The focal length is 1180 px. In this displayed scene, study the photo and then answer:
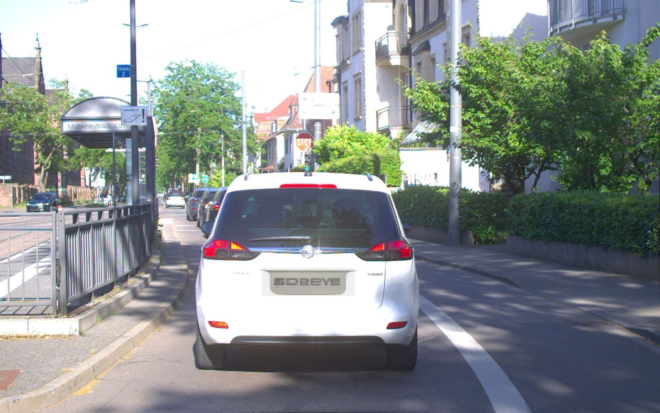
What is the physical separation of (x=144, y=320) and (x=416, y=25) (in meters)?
49.0

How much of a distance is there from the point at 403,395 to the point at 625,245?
10.8 m

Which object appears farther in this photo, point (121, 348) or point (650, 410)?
point (121, 348)

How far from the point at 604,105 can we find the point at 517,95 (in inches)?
124

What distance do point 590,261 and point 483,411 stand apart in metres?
12.7

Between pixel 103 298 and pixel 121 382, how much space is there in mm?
3732

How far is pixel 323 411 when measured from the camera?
8201 mm

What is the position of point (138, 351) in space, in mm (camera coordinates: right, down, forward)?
(-1723, 1347, 10688)

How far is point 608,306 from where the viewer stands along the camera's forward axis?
15062 millimetres

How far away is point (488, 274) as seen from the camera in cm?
2078

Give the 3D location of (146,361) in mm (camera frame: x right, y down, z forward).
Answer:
(-1590, 1380, 10312)

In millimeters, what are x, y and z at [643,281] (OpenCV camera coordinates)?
(4773, 1177, 17788)

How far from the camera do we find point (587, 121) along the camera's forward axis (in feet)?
74.9

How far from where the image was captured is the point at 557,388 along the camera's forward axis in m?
9.12

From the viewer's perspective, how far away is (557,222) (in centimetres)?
2183

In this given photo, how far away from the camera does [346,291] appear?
9014mm

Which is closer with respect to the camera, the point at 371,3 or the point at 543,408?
the point at 543,408

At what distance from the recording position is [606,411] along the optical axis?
8.18m

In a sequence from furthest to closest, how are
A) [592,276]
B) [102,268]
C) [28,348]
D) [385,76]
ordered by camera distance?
1. [385,76]
2. [592,276]
3. [102,268]
4. [28,348]

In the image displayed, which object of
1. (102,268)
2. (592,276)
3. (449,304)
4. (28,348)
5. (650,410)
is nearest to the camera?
(650,410)

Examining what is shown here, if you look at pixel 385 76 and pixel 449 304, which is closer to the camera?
pixel 449 304

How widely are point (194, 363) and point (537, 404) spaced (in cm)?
322

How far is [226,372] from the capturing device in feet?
30.9
